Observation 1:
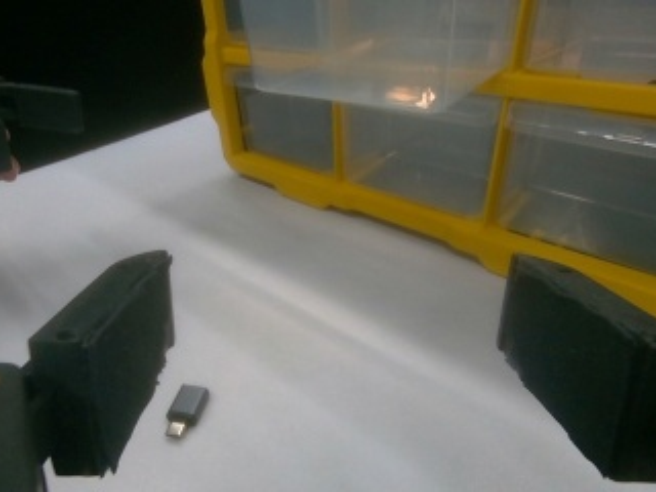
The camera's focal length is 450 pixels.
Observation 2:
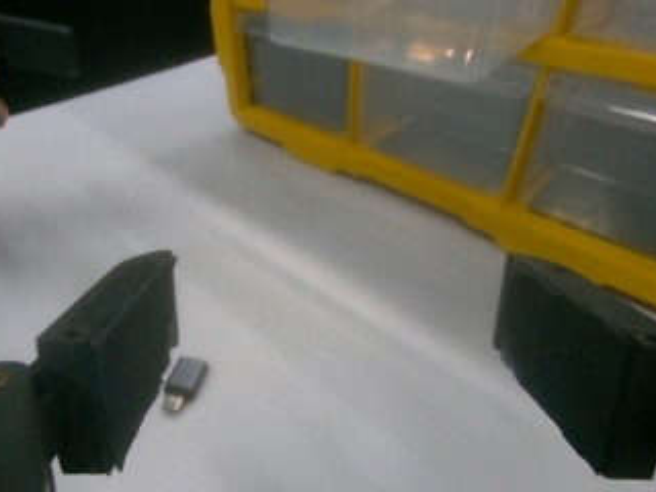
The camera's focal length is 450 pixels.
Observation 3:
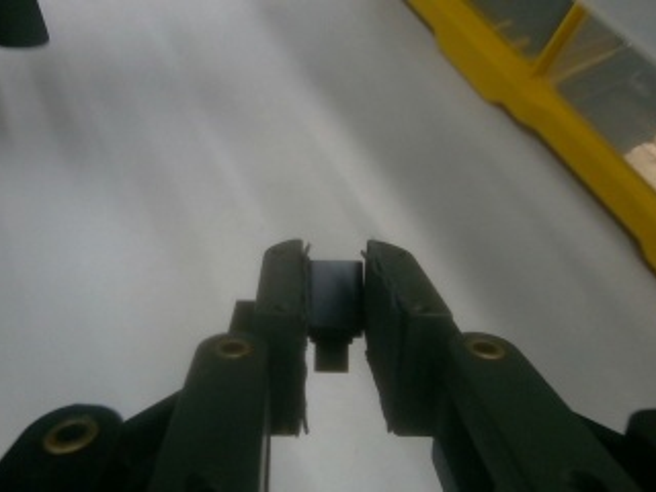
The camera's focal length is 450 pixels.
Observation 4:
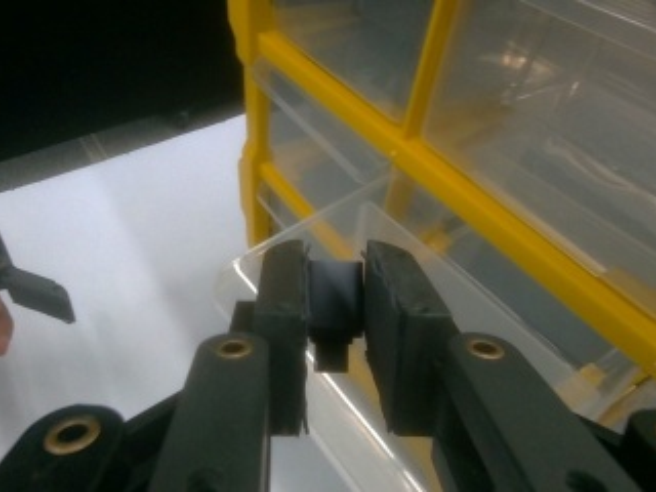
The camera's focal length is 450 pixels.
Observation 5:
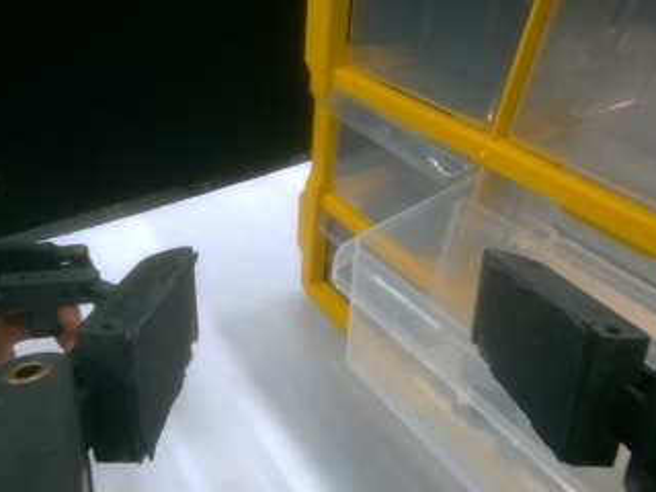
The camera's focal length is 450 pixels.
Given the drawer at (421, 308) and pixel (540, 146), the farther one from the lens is pixel (540, 146).
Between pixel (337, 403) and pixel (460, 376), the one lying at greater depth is pixel (337, 403).
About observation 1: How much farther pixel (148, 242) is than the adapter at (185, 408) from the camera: 0.136 meters.
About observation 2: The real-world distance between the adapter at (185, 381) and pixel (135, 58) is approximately 0.496 meters.
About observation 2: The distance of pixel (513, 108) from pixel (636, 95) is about 0.058 meters.
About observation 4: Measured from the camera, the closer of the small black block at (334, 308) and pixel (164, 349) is the small black block at (334, 308).
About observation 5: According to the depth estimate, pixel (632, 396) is 0.071 meters from the camera.
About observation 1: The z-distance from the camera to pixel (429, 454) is 0.195 meters.
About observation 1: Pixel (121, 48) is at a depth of 0.577 meters.
